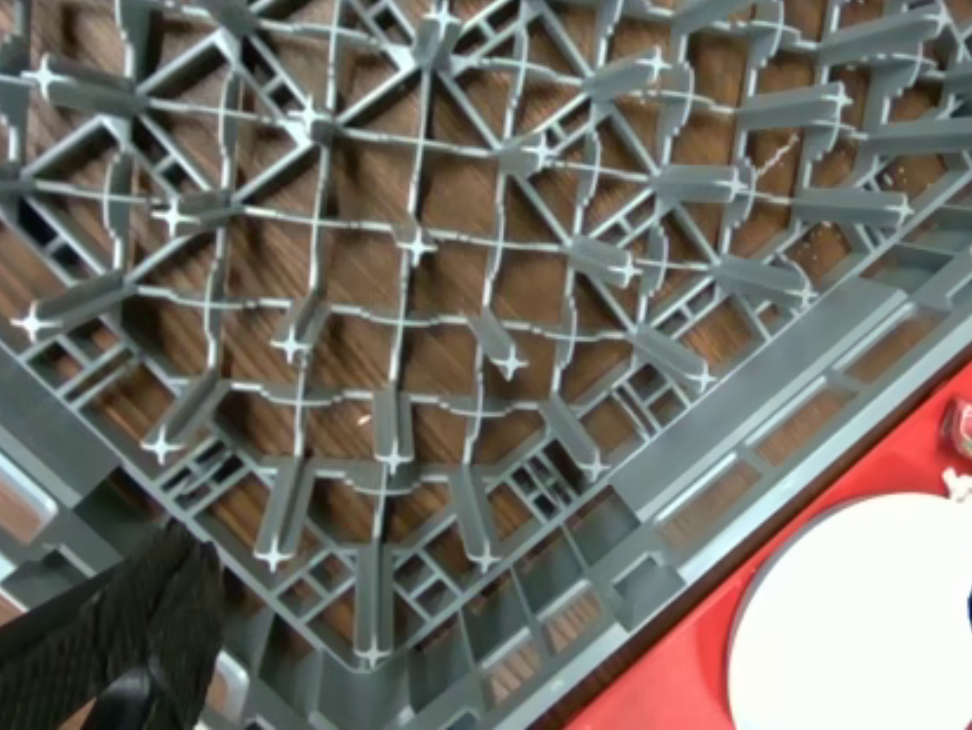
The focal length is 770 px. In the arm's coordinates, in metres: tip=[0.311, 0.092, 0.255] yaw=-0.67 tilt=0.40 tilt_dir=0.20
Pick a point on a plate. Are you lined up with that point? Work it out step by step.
Plate: pixel (864, 625)
Spot straight below the gripper: (441, 295)
Offset right in the image ≈ 0.235 m
Offset up in the image ≈ -0.200 m
Image right, in the arm's axes = (cos(yaw), sin(yaw)) = (cos(-0.67), sin(-0.67)) = (0.784, -0.621)
Image up, in the arm's axes = (-sin(yaw), cos(yaw)) = (0.621, 0.784)
Move = offset right × image right + offset up × image up = 0.235 × (0.784, -0.621) + (-0.200) × (0.621, 0.784) = (0.060, -0.303) m
Target = tip + move = (0.311, 0.092) + (0.060, -0.303) = (0.371, -0.211) m
Length of the move = √(0.060² + (-0.303)²) = 0.309 m
Lined up (within 0.02 m)? 0.309 ≥ 0.02, so no
